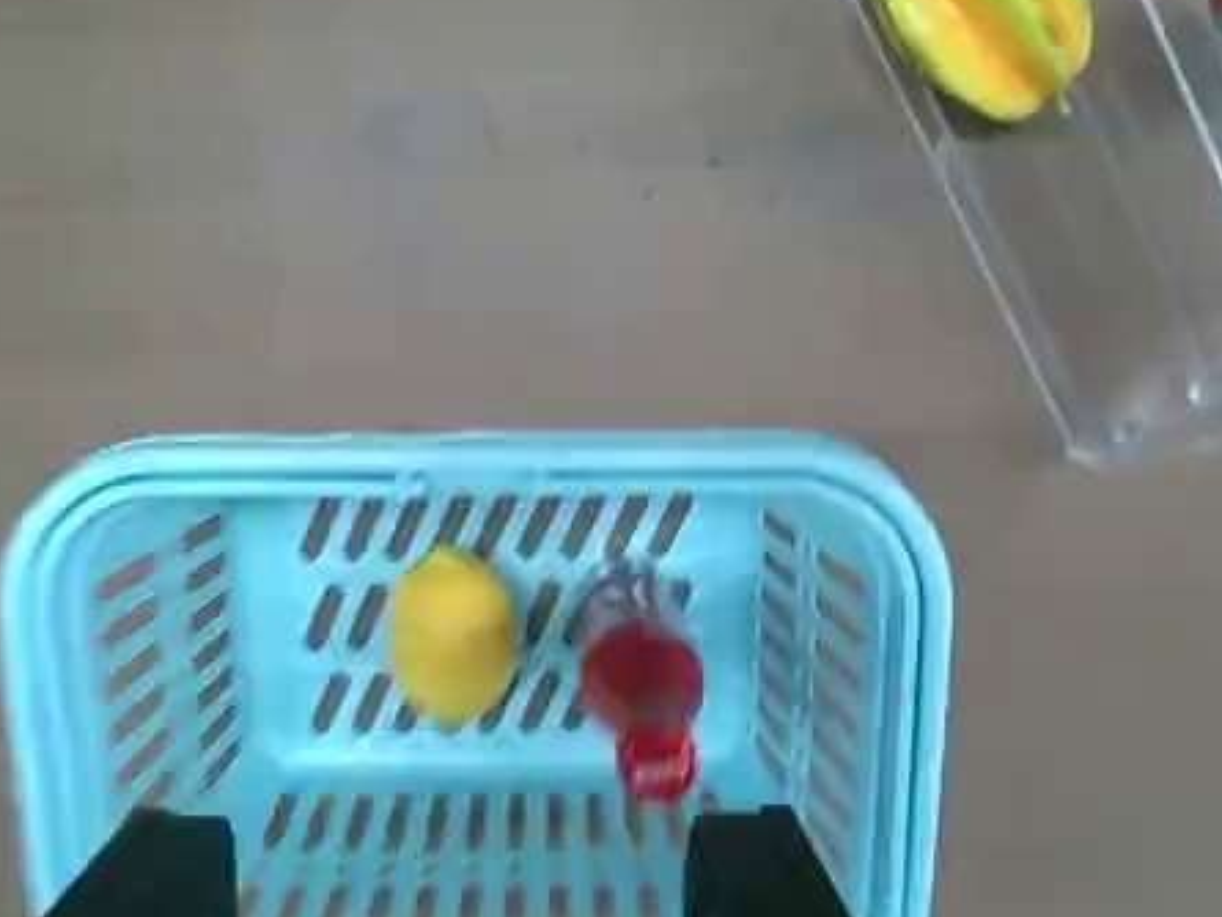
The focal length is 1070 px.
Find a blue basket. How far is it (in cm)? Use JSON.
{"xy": [462, 899], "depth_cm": 46.3}
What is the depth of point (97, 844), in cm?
38.5
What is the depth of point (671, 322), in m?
0.51
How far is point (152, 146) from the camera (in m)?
0.50
